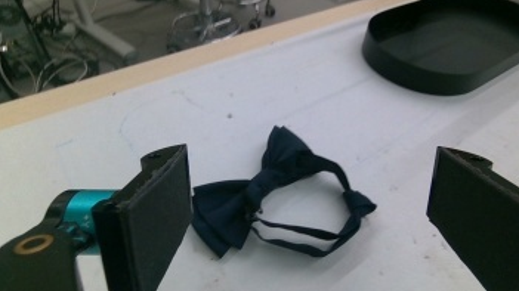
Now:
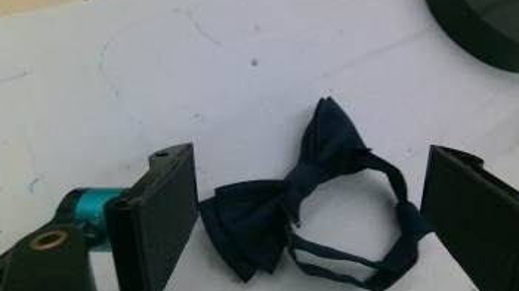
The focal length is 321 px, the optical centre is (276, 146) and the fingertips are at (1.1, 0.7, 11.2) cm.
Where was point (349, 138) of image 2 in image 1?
[299, 148]
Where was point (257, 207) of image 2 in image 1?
[227, 200]
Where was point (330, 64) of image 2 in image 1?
[288, 109]
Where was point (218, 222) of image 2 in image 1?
[197, 212]
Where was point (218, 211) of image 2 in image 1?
[196, 205]
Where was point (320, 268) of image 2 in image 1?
[279, 239]
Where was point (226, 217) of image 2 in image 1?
[203, 208]
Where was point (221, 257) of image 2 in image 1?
[201, 240]
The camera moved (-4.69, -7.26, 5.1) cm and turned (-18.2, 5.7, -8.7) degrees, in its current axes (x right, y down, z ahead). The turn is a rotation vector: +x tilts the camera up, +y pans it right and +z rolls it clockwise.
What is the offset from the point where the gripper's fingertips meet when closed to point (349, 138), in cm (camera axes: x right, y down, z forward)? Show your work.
In image 1: (299, 148)
Lens distortion: small
Without the rotation = (299, 148) rotated by (18.2, -5.7, 8.7) degrees = (275, 44)
Shift in y = 44 - 138 = -94 px
Pixels from centre = 44 - 146 = -102 px
Depth = (focal length × move down - pixels from centre × move ahead) / shift = (321 × (-7.26) - (-102) × 5.1) / (-94) = (-2330.46 - (-520.2)) / (-94) = -1810.26 / (-94) = 19.3 cm
Right of the camera = (x - centre x) × depth / focal length = (349 - 276) × 19.3 / 321 = 4.4 cm
Down from the camera = (y - centre y) × depth / focal length = (138 - 146) × 19.3 / 321 = -0.5 cm
Offset = (right, down, depth) - fingertips = (4.4, -0.5, 19.3) - (1.1, 0.7, 11.2) = (3.3, -1.2, 8.1) cm
Between the fingers? no
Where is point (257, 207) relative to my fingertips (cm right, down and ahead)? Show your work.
In image 1: (227, 200)
Lens distortion: small
Without the rotation = (227, 200) rotated by (18.2, -5.7, 8.7) degrees = (194, 87)
Shift in y = 87 - 207 = -120 px
Pixels from centre = 87 - 146 = -59 px
Depth = (focal length × move down - pixels from centre × move ahead) / shift = (321 × (-7.26) - (-59) × 5.1) / (-120) = (-2330.46 - (-300.9)) / (-120) = -2029.56 / (-120) = 16.9 cm
Right of the camera = (x - centre x) × depth / focal length = (257 - 276) × 16.9 / 321 = -1.0 cm
Down from the camera = (y - centre y) × depth / focal length = (207 - 146) × 16.9 / 321 = 3.2 cm
Offset = (right, down, depth) - fingertips = (-1.0, 3.2, 16.9) - (1.1, 0.7, 11.2) = (-2.1, 2.5, 5.7) cm
Between the fingers? no
